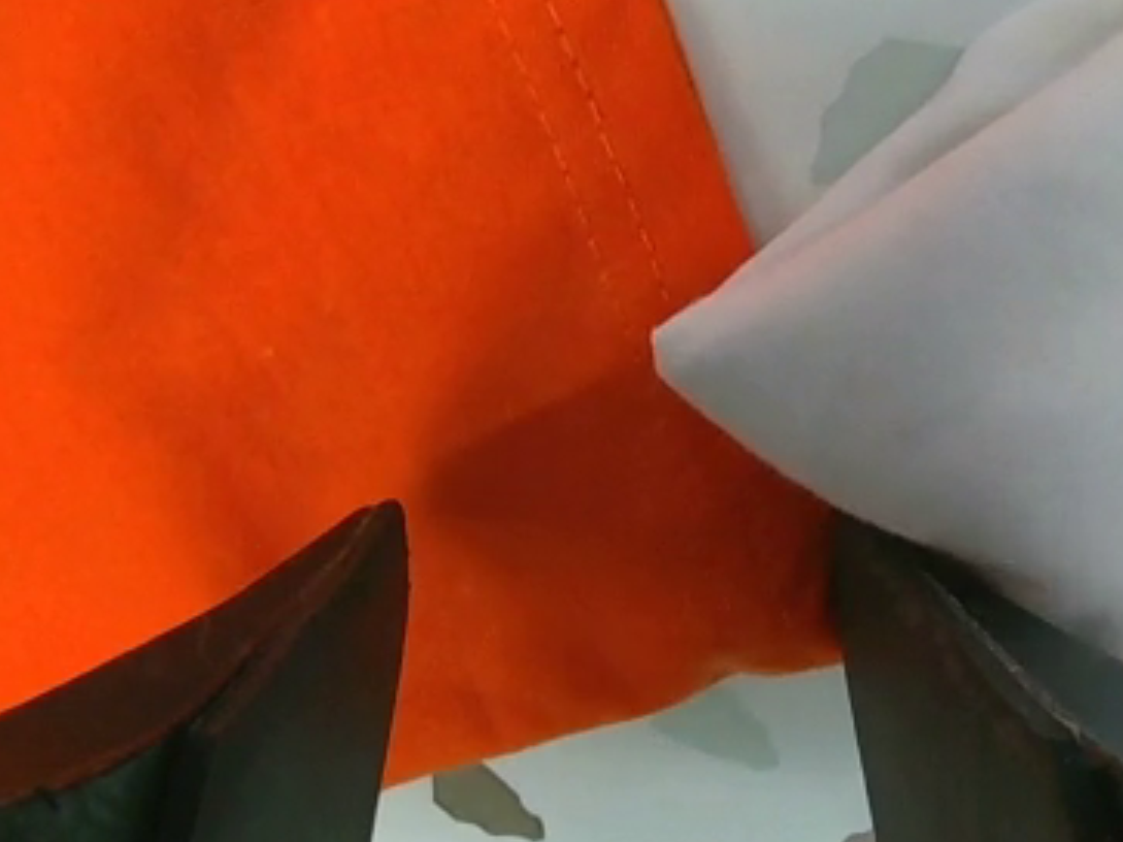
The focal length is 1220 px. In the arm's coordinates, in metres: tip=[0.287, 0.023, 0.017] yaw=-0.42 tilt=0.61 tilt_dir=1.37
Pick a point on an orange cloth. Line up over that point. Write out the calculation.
Orange cloth: at (162, 140)
Spot straight below the gripper: (627, 522)
Offset right in the picture ~ -0.056 m
Offset up in the picture ~ 0.047 m
Picture right, in the arm's axes = (cos(yaw), sin(yaw)) = (cos(-0.42), sin(-0.42)) = (0.913, -0.408)
Picture up, in the arm's axes = (-sin(yaw), cos(yaw)) = (0.408, 0.913)
Move = offset right * picture right + offset up * picture up = -0.056 * (0.913, -0.408) + 0.047 * (0.408, 0.913) = (-0.032, 0.066) m
Target = tip + move = (0.287, 0.023) + (-0.032, 0.066) = (0.255, 0.089) m
Distance to move = sqrt((-0.032)**2 + 0.066**2) = 0.073 m
Already lined up (within 0.02 m)? 0.073 >= 0.02, so no
